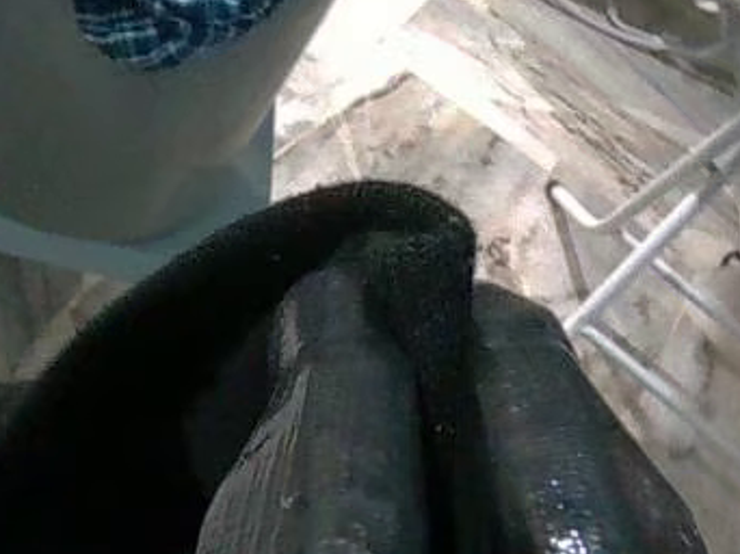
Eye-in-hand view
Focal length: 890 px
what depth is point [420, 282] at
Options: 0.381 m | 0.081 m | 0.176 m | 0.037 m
0.081 m

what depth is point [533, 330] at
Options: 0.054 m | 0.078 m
0.078 m

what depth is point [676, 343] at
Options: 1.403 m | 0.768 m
1.403 m

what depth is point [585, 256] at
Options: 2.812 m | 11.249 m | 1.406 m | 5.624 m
1.406 m

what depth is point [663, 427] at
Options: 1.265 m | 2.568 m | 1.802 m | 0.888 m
1.265 m

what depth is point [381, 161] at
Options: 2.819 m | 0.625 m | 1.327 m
1.327 m

